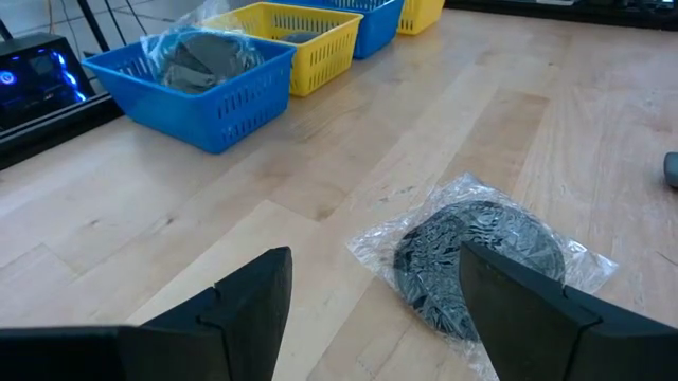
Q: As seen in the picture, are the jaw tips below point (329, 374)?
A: No.
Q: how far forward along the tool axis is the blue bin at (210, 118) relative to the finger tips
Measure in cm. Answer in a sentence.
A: The forward distance from the fingertips along the approach axis to the blue bin at (210, 118) is 15.5 cm.
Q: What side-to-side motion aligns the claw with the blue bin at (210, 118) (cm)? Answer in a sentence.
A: The off-center distance of the blue bin at (210, 118) from the gripper centerline is 10.6 cm left.
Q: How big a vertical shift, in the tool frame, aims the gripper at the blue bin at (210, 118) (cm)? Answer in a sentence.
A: In the eye-in-hand camera, the up/down gap between the gripper's aim and the blue bin at (210, 118) is 2.3 cm up.
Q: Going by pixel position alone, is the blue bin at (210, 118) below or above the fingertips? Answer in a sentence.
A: In the picture, the blue bin at (210, 118) is above the fingertips.
